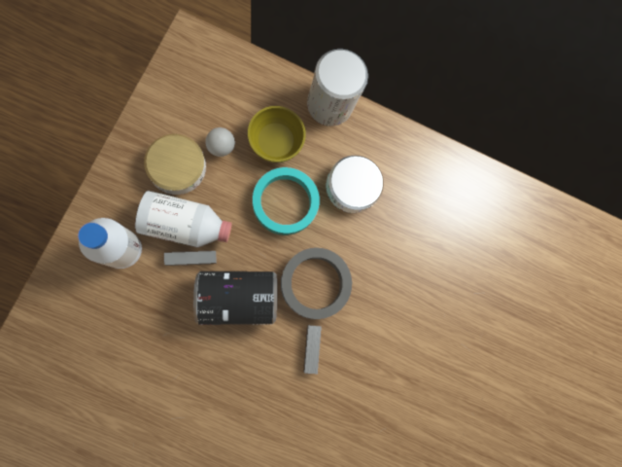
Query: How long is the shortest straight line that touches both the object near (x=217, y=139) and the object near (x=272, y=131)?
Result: 2.2 centimeters
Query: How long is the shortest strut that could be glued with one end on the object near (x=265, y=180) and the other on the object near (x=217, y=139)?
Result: 6.1 centimeters
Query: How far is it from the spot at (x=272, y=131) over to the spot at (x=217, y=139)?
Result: 9.3 centimeters
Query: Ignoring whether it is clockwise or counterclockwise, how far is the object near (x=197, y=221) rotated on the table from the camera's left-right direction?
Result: 13°
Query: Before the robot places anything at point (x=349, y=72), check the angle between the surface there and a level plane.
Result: 0°
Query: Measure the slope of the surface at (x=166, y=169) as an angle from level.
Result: 0°
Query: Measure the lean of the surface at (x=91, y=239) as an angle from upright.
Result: 90°
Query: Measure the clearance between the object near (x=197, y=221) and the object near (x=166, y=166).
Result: 0.9 centimeters
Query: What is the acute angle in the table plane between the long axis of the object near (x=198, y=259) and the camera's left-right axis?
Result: 3°
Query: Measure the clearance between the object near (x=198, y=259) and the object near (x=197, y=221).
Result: 0.8 centimeters
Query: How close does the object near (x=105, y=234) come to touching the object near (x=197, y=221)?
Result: 0.6 centimeters
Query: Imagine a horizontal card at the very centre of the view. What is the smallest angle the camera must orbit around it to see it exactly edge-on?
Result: 79°
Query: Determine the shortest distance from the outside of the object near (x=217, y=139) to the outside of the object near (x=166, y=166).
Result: 1.0 centimeters
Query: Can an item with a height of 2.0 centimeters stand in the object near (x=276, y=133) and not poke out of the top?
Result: yes
